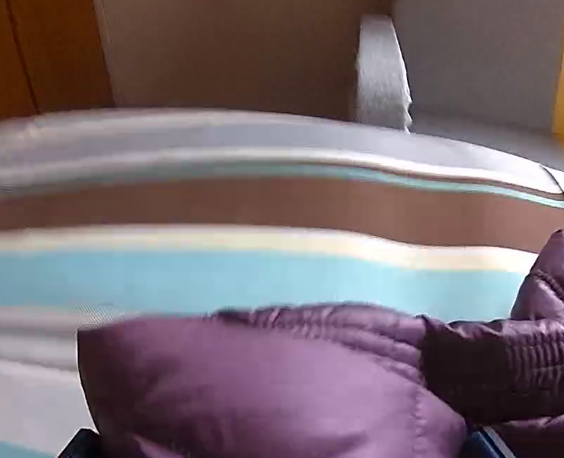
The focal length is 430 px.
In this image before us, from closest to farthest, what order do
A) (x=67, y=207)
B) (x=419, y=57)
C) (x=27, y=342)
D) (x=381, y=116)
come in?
(x=27, y=342)
(x=67, y=207)
(x=381, y=116)
(x=419, y=57)

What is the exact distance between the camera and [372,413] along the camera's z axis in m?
0.092

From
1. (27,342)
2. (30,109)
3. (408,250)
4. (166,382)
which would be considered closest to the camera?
(166,382)

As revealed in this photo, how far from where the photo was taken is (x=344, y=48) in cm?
116.8

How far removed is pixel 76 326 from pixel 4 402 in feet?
0.160

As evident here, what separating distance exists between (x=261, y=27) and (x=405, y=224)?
1.152 meters

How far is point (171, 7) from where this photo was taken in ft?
3.982

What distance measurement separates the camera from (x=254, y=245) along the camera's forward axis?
209 mm

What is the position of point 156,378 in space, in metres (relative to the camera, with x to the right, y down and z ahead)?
(-0.029, 0.034, 0.092)

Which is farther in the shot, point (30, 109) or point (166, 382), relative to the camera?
point (30, 109)

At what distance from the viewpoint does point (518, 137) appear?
0.782 meters

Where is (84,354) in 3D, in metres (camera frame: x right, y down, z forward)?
(-0.053, 0.031, 0.103)

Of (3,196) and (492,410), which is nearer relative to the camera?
(492,410)

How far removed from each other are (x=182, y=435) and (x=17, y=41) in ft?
4.185

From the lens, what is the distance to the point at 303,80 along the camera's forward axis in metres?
1.256

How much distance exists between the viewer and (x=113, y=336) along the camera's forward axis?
0.101 m

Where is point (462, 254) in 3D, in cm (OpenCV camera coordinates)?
(8.9, 1.0, 20.2)

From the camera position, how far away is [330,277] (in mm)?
190

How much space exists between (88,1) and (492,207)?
4.797 ft

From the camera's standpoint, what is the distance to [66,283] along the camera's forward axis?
0.199 metres

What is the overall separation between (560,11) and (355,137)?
0.796 m

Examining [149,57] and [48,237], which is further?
[149,57]

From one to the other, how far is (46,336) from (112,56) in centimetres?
143.8
